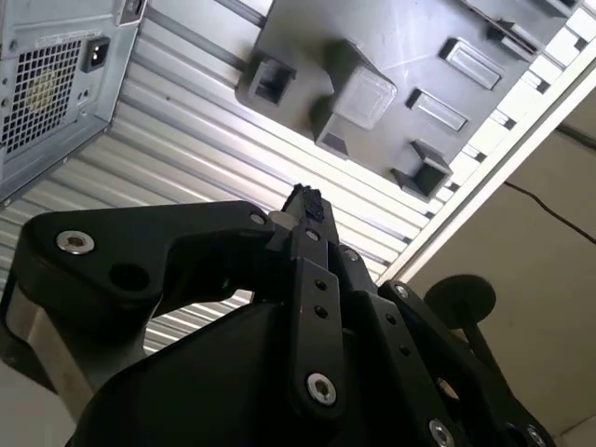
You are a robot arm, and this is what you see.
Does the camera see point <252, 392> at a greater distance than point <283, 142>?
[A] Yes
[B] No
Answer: B
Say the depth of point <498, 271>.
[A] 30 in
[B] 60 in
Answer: B
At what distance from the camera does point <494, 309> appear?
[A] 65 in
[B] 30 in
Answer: A
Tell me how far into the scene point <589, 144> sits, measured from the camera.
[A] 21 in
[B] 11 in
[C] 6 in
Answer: A
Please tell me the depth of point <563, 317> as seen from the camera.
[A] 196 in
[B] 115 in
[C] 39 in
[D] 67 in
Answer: D
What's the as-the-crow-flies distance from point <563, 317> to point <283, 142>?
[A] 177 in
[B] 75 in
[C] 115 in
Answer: B
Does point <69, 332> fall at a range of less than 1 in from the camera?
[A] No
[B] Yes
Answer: A
